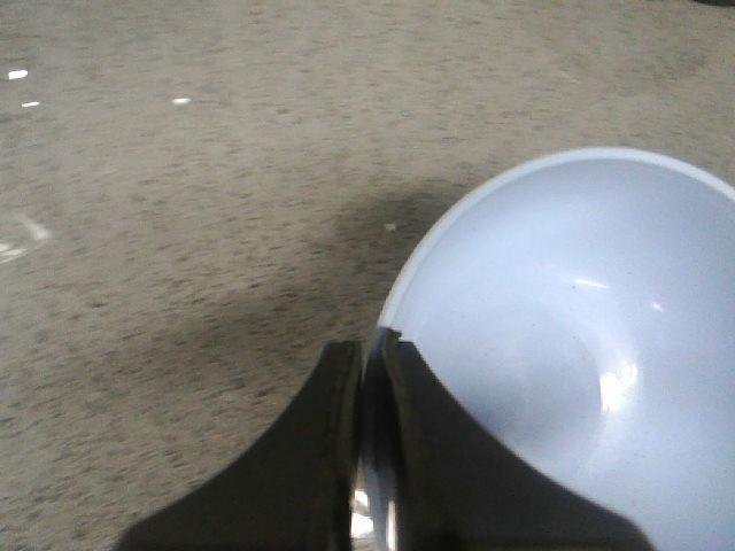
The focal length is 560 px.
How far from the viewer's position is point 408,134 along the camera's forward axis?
28.7 cm

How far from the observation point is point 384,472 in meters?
0.108

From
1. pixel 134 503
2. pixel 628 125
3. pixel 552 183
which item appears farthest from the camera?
pixel 628 125

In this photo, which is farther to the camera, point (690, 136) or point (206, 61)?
point (690, 136)

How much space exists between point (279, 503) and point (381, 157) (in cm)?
23.0

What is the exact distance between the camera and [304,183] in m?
0.273

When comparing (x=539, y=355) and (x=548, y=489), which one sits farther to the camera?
(x=539, y=355)

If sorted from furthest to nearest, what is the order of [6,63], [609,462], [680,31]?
[680,31] → [6,63] → [609,462]

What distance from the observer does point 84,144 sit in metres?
0.261

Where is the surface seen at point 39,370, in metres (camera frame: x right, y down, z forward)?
(-0.136, 0.050, 0.235)

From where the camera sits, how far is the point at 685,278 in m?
0.162

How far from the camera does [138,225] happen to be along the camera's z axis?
25.6 centimetres

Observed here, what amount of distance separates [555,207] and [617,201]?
1.6 centimetres

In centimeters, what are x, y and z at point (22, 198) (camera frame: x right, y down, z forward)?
(-15.3, -2.3, 25.1)

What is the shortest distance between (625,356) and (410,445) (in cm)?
11.8

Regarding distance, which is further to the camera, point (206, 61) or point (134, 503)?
point (206, 61)

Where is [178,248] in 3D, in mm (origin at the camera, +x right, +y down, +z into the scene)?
(-86, -1, 256)

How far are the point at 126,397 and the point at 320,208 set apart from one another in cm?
11.8

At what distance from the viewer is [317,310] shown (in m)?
0.259

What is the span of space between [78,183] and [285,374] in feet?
0.418

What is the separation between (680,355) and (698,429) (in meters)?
0.021

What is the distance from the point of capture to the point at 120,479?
0.753 ft

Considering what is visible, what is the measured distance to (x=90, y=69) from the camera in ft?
0.886
